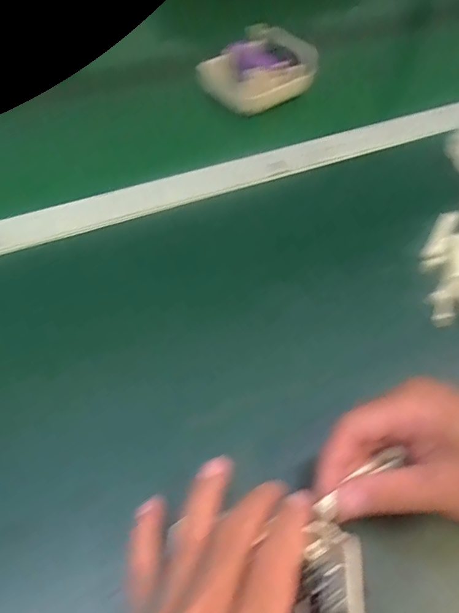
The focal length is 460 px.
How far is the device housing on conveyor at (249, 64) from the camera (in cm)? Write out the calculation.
Endpoints: (219, 102), (303, 40)
Actual size ~ 11.7 cm
Size in pixels = sqrt((303 - 219)**2 + (102 - 40)**2) = 104 px
Distance = focal length * actual size / size in pixels = 460 * 11.7 / 104 = 51.8 cm
